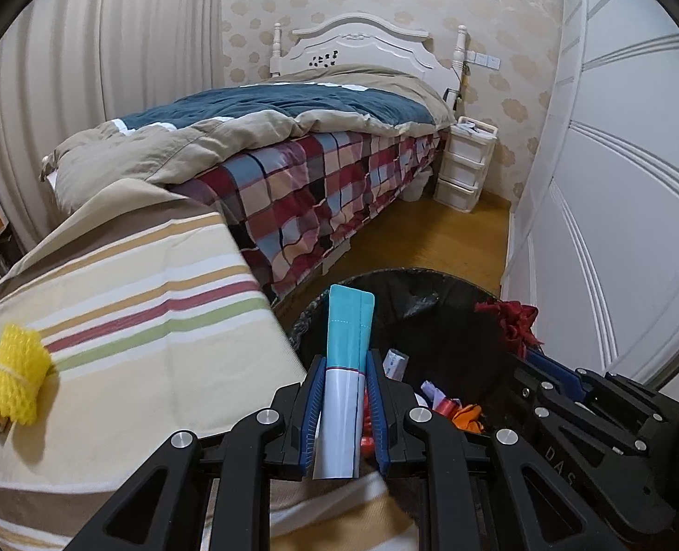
- How far off is the point at (321, 191) from whoever took this picture?
- 0.687 m
- Depth of the point at (215, 265) from the viewer?
- 0.212 m
- What's the depth of the point at (369, 298) in this frame?
- 0.144 m
- So how far is the point at (499, 282) from the point at (215, 265)?
- 1.302 m
- How much distance separates the camera from the point at (387, 466)?
- 0.062 m
- Please report the distance between the lens and the point at (499, 282).
- 1.194 m
